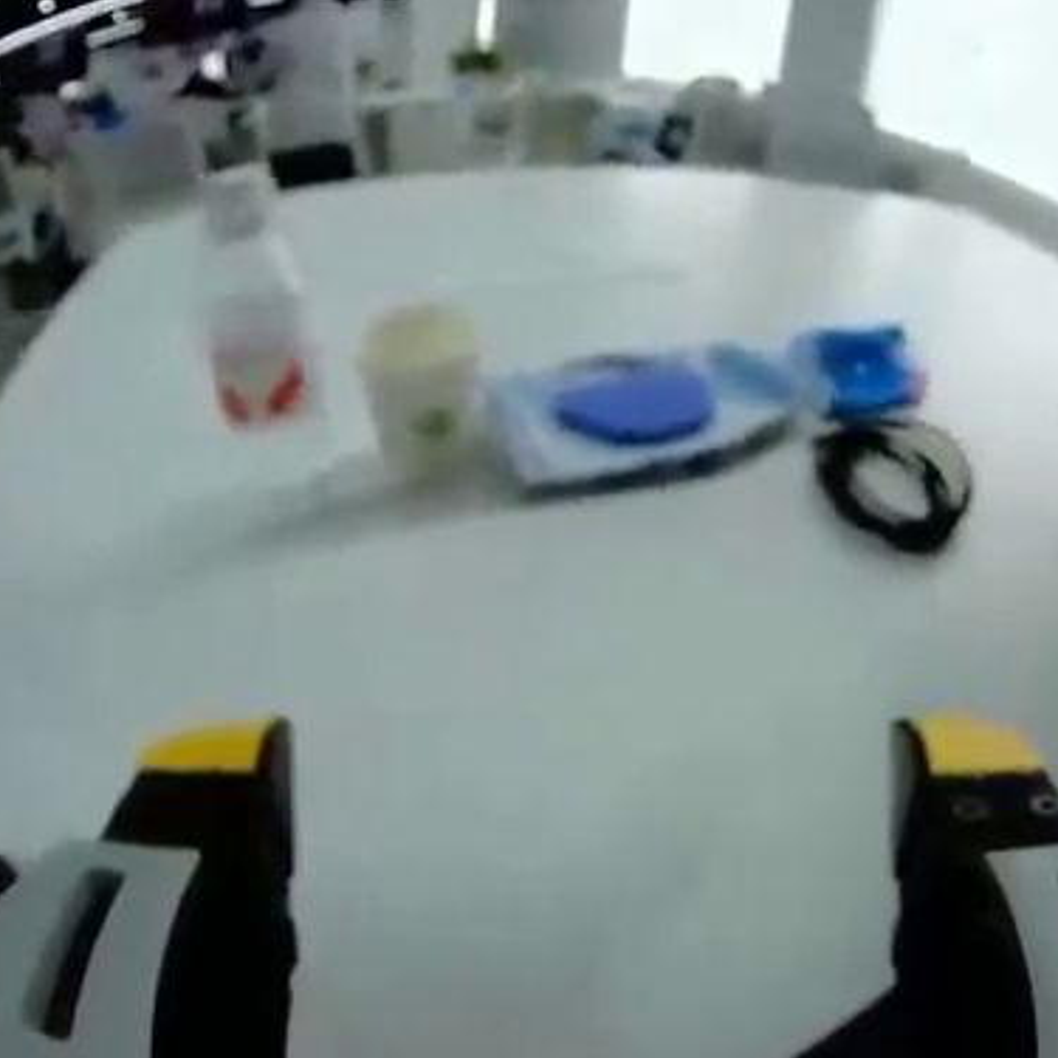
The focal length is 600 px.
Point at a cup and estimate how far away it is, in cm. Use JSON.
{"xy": [416, 359], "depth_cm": 27.2}
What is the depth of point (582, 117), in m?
2.794
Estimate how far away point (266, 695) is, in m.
0.211
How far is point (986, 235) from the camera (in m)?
1.290
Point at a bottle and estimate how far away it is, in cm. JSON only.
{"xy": [260, 345], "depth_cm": 23.1}
